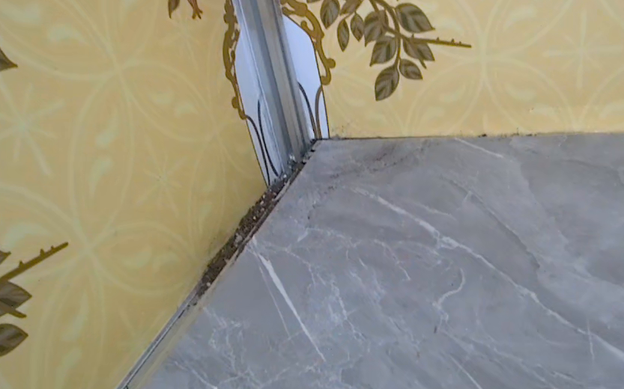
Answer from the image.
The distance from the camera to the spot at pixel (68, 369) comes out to 356 mm.
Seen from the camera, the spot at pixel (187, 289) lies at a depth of 466 mm.
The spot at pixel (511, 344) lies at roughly 290 mm from the camera.
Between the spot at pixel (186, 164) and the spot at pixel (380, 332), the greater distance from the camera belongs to the spot at pixel (186, 164).
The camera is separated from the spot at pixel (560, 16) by 467 mm.
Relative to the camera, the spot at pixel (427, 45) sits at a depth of 525 mm.
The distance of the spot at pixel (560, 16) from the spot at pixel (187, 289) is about 423 mm.
